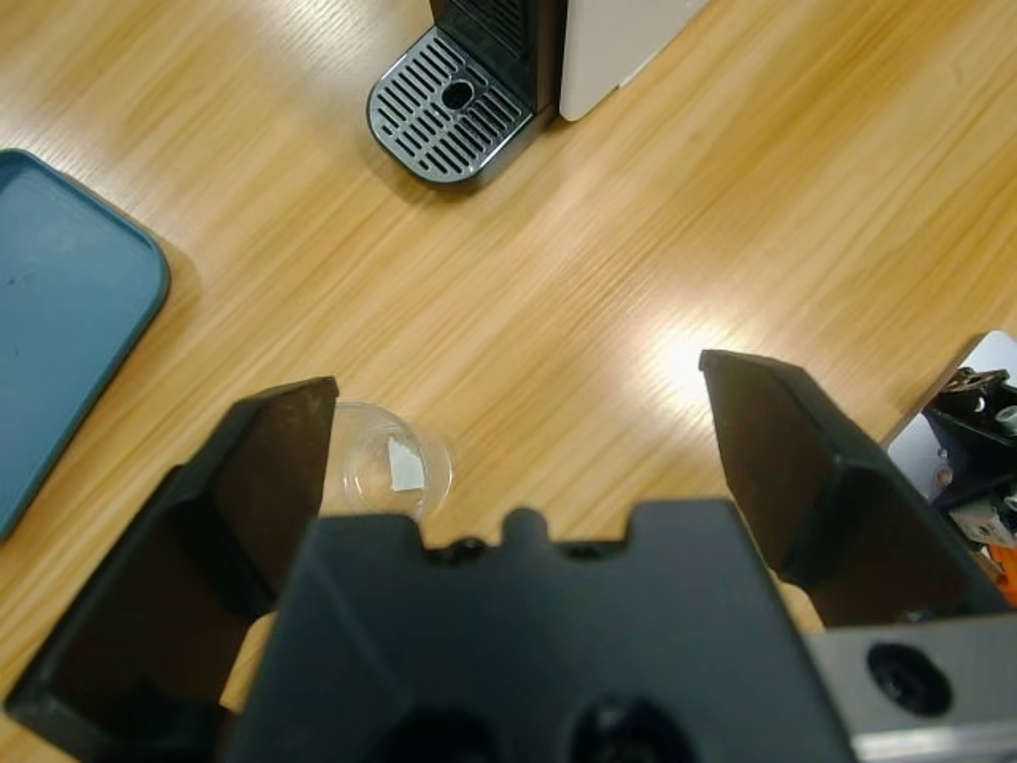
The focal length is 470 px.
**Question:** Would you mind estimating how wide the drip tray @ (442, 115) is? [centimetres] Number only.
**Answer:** 8.3

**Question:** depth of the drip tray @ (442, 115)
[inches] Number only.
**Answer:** 10.9

